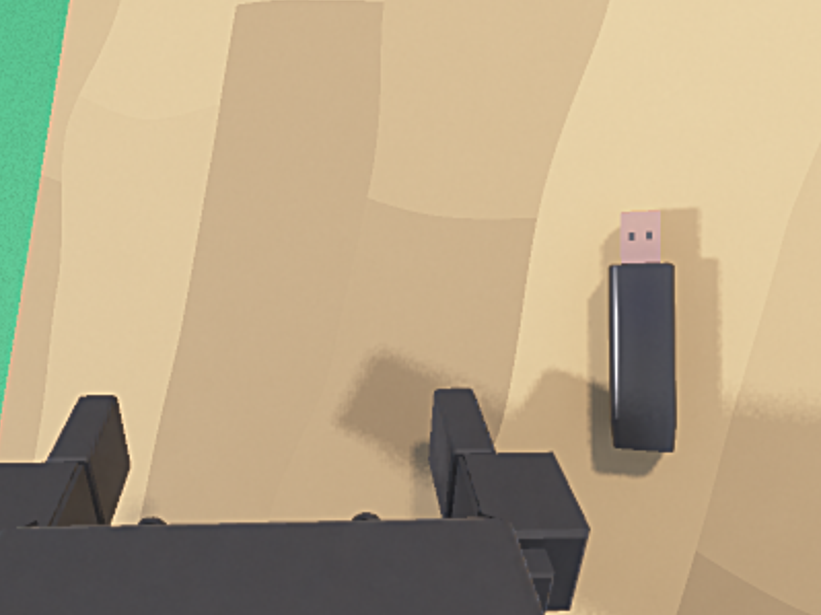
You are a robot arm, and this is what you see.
> Alignment to the plug at (643, 340), two components please: lateral and vertical.
Right 8.1 centimeters / up 2.5 centimeters
> How far should the end effector advance along its axis to be level with the spot at pixel (603, 276)?
1.9 centimeters
> To get the tool pointing straight at the spot at pixel (603, 276), which way do I go and by how much?
Right 7.9 centimeters / up 3.0 centimeters
